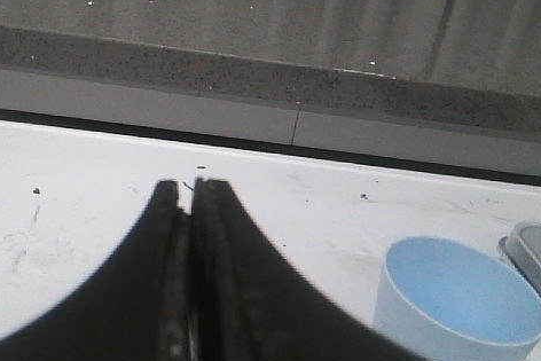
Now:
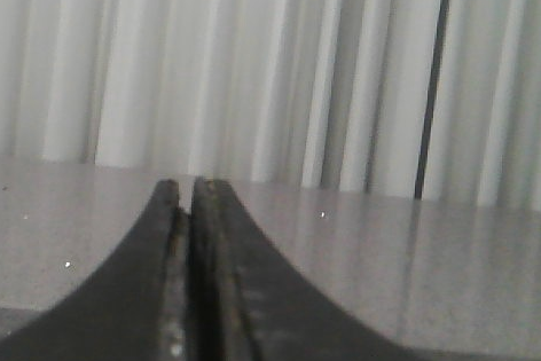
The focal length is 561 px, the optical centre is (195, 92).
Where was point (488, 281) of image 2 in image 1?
[531, 45]
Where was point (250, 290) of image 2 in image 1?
on the gripper
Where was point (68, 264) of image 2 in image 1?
[90, 3]
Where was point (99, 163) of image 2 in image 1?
out of view
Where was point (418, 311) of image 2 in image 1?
[457, 61]
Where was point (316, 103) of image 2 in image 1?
out of view
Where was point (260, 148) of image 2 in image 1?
out of view
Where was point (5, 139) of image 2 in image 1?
out of view
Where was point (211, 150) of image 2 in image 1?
out of view
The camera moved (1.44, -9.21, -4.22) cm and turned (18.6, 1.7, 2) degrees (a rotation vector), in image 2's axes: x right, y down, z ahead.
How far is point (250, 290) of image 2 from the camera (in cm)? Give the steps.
Same point in image 1: it moves with the camera, so can't triangulate
Depth ≈ 7.7 cm
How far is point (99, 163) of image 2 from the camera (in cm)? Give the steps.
Same point in image 1: out of view, so can't triangulate
Depth ≈ 122.2 cm
